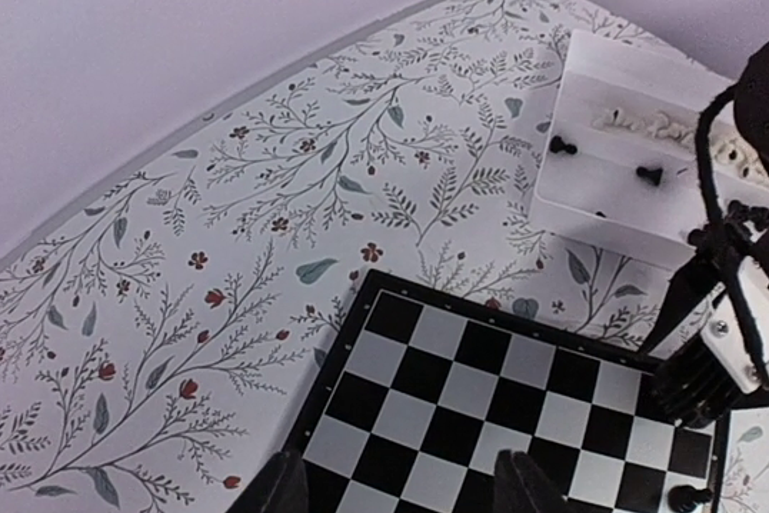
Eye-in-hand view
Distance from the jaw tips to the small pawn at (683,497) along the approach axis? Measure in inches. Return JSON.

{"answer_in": 3.2}

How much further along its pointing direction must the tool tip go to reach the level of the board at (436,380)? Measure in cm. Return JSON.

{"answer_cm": 16.5}

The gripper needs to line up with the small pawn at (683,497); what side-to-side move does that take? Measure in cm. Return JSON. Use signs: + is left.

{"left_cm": -18.0}

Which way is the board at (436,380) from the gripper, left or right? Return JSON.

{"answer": "right"}

